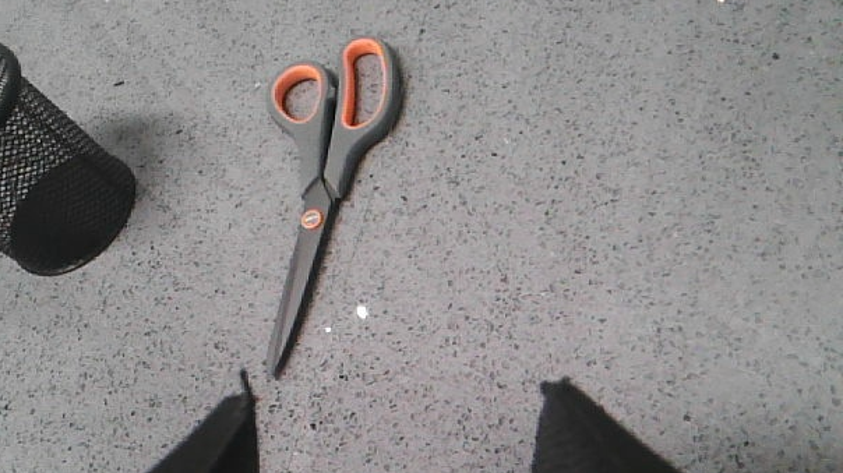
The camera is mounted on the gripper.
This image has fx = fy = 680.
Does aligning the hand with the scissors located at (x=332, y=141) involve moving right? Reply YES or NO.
NO.
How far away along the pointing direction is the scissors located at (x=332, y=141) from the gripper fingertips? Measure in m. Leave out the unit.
0.258
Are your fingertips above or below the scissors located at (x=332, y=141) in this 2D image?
Below.
